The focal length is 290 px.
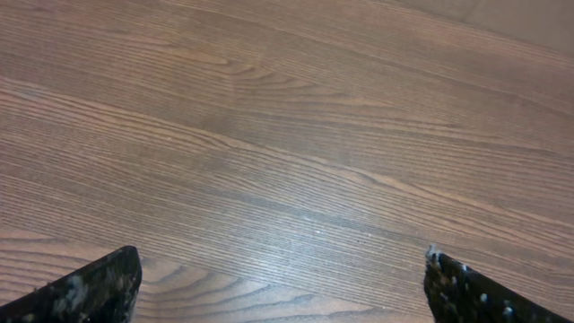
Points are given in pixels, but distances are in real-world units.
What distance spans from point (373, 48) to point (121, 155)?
0.416m

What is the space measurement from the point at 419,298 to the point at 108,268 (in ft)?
1.153

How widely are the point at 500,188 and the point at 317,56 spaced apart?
13.23 inches

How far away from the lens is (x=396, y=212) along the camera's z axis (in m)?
0.375

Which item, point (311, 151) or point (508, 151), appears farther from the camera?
point (508, 151)

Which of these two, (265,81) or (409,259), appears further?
(265,81)

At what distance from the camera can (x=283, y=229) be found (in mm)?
340

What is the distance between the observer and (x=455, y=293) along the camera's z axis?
81mm

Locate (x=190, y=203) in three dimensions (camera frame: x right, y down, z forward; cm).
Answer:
(-11.1, 4.7, 33.3)

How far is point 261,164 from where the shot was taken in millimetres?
368

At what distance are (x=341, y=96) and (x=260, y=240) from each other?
0.242m

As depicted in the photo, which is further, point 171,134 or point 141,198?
point 171,134

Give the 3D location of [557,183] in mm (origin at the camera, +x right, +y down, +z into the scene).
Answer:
(414, 33, 443)

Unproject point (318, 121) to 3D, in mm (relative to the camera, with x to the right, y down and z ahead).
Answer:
(43, -57, 410)

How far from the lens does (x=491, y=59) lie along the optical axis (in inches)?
21.10

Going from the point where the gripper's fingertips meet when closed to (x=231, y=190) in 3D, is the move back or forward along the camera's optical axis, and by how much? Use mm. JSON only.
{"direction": "forward", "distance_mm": 253}

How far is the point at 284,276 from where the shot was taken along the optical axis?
319 mm

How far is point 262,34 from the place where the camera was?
18.06 inches

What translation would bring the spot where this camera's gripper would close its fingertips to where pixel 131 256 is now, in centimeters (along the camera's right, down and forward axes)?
(-4.7, -0.5, -0.6)

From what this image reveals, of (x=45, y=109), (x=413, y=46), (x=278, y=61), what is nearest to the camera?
(x=45, y=109)

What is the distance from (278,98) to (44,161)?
289 millimetres

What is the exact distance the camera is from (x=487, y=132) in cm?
46.0

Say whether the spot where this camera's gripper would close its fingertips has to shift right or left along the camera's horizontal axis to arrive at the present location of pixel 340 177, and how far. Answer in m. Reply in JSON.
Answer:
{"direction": "right", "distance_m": 0.069}

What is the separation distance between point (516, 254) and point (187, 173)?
0.436 meters

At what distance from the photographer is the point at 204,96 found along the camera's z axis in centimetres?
39.4

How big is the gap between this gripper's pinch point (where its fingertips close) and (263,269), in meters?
0.240

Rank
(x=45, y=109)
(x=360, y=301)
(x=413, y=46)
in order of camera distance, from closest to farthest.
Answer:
(x=360, y=301), (x=45, y=109), (x=413, y=46)
